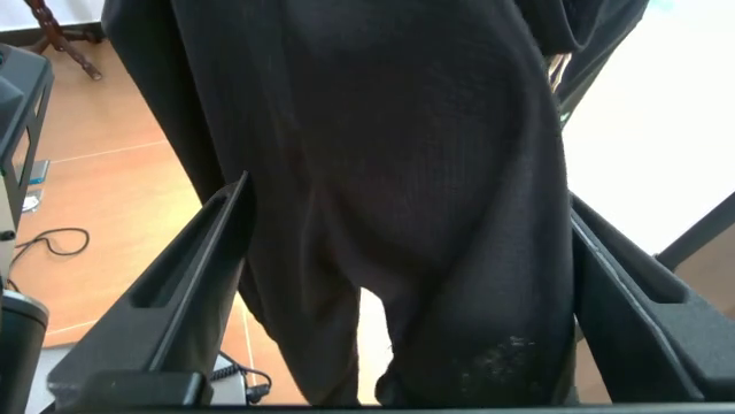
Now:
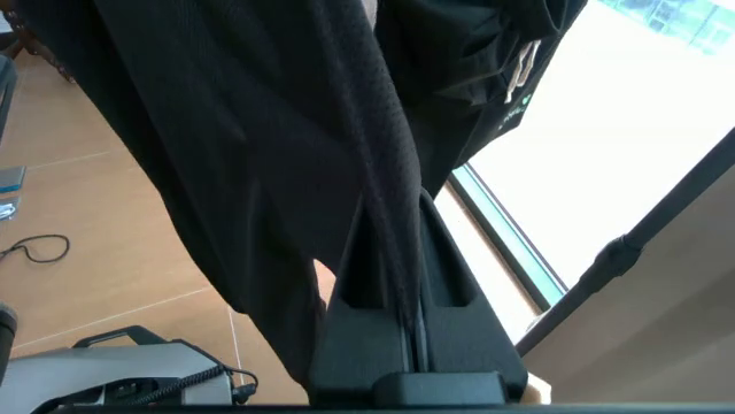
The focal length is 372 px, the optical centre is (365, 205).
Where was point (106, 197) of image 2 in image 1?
[124, 192]
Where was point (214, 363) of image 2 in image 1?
[228, 363]
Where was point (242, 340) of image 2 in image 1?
[254, 340]
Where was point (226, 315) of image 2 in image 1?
[240, 313]
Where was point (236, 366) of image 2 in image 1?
[249, 365]
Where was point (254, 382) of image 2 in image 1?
[267, 382]
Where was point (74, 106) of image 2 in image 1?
[96, 102]
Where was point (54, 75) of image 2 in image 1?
[79, 71]
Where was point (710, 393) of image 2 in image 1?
out of view
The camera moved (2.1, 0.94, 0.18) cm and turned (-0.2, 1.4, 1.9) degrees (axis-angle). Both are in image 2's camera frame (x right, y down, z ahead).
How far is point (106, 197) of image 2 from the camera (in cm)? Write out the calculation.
In image 1: (124, 192)
Lens distortion: small
Without the rotation = (124, 192) rotated by (0.2, -1.4, -1.9) degrees = (111, 199)
Parallax in x = 111 - 106 = 5 px, too small to triangulate
Estimated depth ~ 144.8 cm
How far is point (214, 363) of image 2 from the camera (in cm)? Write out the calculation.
In image 1: (228, 363)
Lens distortion: small
Without the rotation = (228, 363) rotated by (0.2, -1.4, -1.9) degrees = (223, 368)
Parallax in x = 223 - 214 = 9 px, too small to triangulate
Estimated depth ~ 83.6 cm
